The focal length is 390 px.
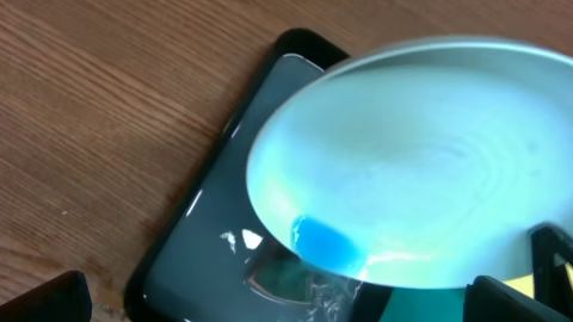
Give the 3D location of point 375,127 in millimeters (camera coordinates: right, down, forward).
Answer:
(43, -17, 189)

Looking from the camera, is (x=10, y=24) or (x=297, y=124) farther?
(x=10, y=24)

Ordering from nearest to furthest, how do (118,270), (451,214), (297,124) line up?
1. (297,124)
2. (451,214)
3. (118,270)

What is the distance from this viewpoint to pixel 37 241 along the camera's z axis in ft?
0.994

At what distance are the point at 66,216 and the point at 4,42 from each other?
156mm

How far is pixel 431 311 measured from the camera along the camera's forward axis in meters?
0.362

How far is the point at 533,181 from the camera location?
8.16 inches

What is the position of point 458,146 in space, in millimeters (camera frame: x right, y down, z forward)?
(87, -8, 196)

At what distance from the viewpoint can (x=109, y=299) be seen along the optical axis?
308mm

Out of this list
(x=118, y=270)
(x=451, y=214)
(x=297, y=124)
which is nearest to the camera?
(x=297, y=124)

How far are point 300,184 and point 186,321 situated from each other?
0.179 m

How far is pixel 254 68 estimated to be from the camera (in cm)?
36.0

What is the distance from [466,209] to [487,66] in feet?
0.310

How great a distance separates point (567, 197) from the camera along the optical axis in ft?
0.685

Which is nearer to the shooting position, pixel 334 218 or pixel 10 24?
pixel 334 218

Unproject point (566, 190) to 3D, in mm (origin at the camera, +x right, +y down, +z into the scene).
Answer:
(148, 15, 206)

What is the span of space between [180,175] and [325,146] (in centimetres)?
17.6

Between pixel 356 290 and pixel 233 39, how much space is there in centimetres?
25.4

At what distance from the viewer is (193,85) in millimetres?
345

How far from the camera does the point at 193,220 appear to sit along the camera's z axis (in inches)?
12.82

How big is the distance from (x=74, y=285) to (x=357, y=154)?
146mm

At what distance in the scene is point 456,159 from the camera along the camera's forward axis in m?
0.202

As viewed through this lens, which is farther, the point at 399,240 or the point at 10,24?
the point at 10,24
